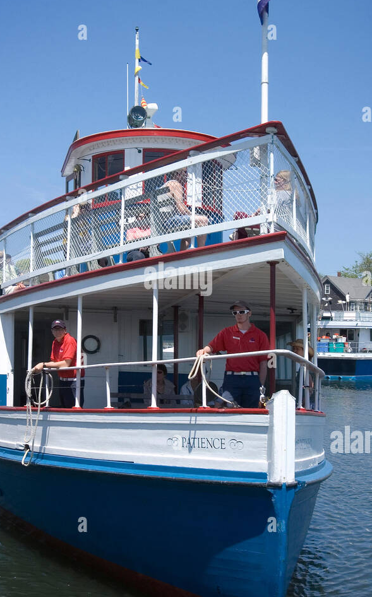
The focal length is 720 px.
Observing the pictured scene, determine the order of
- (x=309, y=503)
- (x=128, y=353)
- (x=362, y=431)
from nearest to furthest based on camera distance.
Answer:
(x=309, y=503), (x=128, y=353), (x=362, y=431)

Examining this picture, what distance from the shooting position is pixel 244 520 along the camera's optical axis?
711cm

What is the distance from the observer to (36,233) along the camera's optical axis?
10.9 metres

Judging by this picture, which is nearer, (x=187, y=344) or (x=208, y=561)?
(x=208, y=561)

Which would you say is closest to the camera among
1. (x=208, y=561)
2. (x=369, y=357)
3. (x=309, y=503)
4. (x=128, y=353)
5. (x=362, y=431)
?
(x=208, y=561)

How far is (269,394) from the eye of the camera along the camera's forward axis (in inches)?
313

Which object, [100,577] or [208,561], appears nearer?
[208,561]

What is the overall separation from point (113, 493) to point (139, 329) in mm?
3482

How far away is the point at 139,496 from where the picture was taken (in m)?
8.02

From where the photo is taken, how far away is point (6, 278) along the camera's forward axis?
40.4ft

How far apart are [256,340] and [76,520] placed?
3409 millimetres

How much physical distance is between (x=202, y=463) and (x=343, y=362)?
1875 inches

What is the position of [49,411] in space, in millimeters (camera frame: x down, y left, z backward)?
(1491, 1794, -9445)

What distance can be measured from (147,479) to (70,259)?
354 cm

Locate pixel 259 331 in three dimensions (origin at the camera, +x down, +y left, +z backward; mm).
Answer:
(366, -815, -7966)

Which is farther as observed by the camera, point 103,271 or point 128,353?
point 128,353

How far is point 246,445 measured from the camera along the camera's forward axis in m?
7.17

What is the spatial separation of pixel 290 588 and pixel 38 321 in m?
6.03

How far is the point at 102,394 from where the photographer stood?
1112 cm

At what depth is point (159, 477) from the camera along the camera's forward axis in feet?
25.3

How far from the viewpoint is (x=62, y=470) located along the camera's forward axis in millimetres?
9017

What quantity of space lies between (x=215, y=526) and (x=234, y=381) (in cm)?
162

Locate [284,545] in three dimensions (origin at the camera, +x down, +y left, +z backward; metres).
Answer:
(2.37, -0.94, -6.89)
